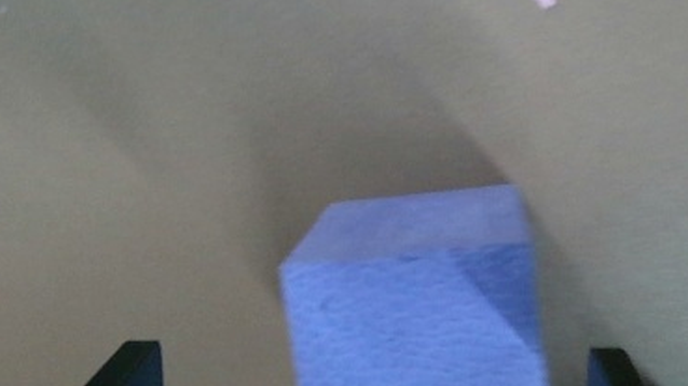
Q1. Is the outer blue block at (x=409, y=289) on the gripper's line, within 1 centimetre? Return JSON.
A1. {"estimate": false}

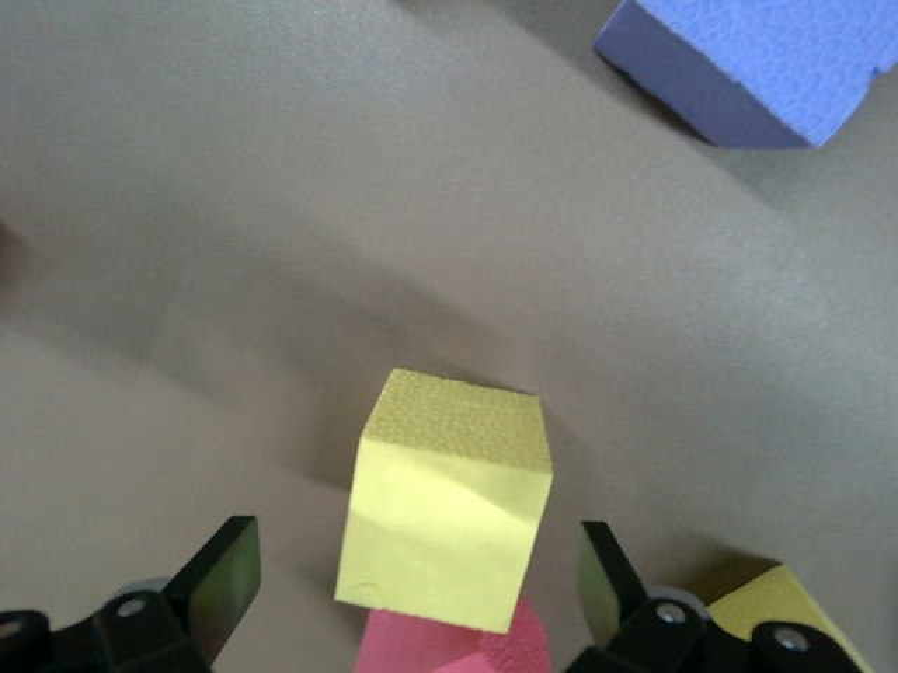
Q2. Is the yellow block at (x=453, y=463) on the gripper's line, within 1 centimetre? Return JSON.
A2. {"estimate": false}

